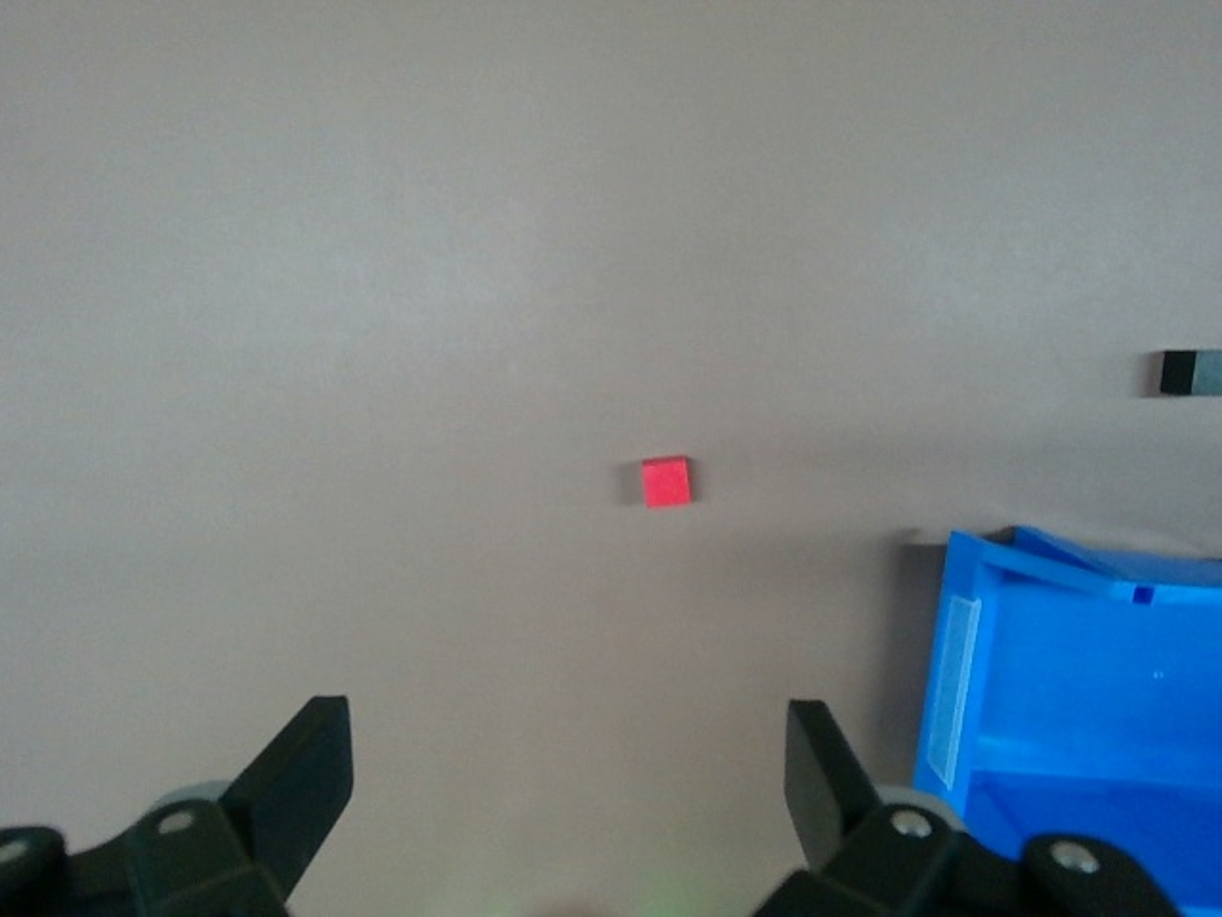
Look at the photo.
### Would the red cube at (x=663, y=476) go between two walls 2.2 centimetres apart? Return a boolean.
false

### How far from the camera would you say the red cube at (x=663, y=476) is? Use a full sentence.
The red cube at (x=663, y=476) sits 59.9 centimetres from the camera.

